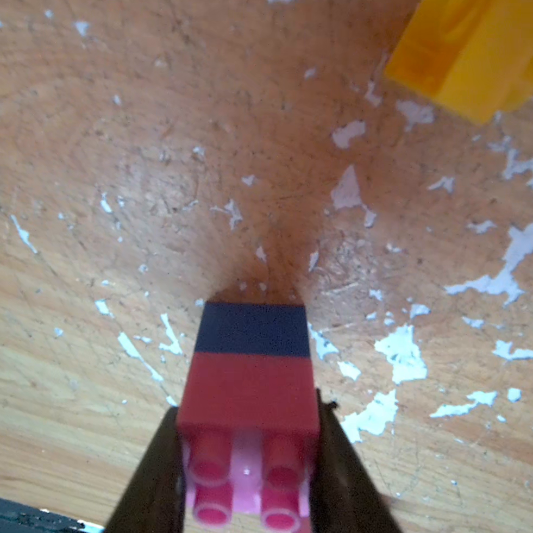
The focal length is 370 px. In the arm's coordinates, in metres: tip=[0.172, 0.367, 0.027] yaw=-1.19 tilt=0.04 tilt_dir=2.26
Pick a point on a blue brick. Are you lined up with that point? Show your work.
Blue brick: at (251, 329)
Going straight down, the gripper lands at: (252, 426)
Gap right in the picture ≈ -0.001 m
Gap up in the picture ≈ 0.022 m
Picture right, in the arm's axes = (cos(yaw), sin(yaw)) = (cos(-1.19), sin(-1.19)) = (0.372, -0.928)
Picture up, in the arm's axes = (-sin(yaw), cos(yaw)) = (0.928, 0.372)
Move = gap right × picture right + gap up × picture up = -0.001 × (0.372, -0.928) + 0.022 × (0.928, 0.372) = (0.020, 0.009) m
Goal = tip + move = (0.172, 0.367) + (0.020, 0.009) = (0.192, 0.376) m
Length of the move = √(0.020² + 0.009²) = 0.022 m
Lined up (within 0.02 m)? 0.022 ≥ 0.02, so no
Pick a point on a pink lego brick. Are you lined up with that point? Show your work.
Pink lego brick: at (250, 407)
Going straight down, the gripper lands at: (252, 426)
Gap right in the picture ≈ 0.000 m
Gap up in the picture ≈ 0.019 m
Picture right, in the arm's axes = (cos(yaw), sin(yaw)) = (cos(-1.19), sin(-1.19)) = (0.372, -0.928)
Picture up, in the arm's axes = (-sin(yaw), cos(yaw)) = (0.928, 0.372)
Move = gap right × picture right + gap up × picture up = 0.000 × (0.372, -0.928) + 0.019 × (0.928, 0.372) = (0.018, 0.007) m
Goal = tip + move = (0.172, 0.367) + (0.018, 0.007) = (0.190, 0.374) m
Length of the move = √(0.018² + 0.007²) = 0.019 m
Lined up (within 0.02 m)? 0.019 < 0.02, so yes
